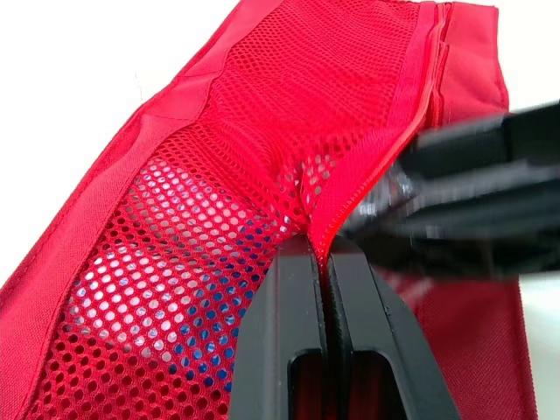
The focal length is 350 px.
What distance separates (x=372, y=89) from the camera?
0.468 ft

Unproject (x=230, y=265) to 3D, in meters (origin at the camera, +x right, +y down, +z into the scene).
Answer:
(-0.015, 0.016, 0.104)

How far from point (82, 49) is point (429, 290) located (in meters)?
0.257

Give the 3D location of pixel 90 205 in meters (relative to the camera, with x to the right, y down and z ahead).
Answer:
(-0.070, -0.002, 0.126)

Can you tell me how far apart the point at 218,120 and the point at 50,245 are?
78mm

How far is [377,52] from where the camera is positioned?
0.162 m

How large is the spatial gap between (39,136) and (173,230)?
0.397ft

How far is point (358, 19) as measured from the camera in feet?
0.602

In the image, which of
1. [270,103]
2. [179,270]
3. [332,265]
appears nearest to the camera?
[332,265]

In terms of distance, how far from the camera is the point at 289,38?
171 millimetres

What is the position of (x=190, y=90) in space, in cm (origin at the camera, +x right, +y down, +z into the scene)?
(-4.3, -5.8, 16.3)

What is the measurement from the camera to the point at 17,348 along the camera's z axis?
94 mm

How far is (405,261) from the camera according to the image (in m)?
0.096

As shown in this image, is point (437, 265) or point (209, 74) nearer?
point (437, 265)

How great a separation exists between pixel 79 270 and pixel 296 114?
0.310ft

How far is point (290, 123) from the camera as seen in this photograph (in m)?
0.134

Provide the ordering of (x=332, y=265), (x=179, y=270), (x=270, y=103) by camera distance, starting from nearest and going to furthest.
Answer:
(x=332, y=265), (x=179, y=270), (x=270, y=103)

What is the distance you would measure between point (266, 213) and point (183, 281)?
33mm

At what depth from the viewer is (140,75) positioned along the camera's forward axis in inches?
8.11

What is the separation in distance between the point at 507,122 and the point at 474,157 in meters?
0.015

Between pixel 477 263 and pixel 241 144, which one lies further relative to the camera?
pixel 241 144

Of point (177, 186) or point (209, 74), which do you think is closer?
point (177, 186)

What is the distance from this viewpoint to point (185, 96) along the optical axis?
0.160 meters
